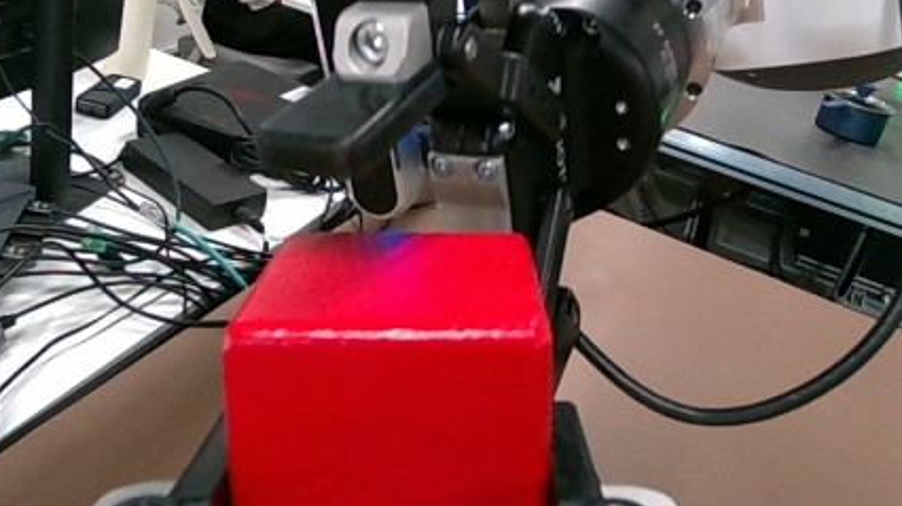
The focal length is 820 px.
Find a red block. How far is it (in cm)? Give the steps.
Location: (386, 356)
Edges: (229, 424), (549, 424)
Apparent size = 549 - 229 = 320 px
True size ≈ 4.8 cm
Depth = focal length × true size / apparent size = 820 × 4.8 / 320 = 12.3 cm
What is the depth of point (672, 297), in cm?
103.7
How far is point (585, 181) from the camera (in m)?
0.272
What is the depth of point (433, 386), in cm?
12.1
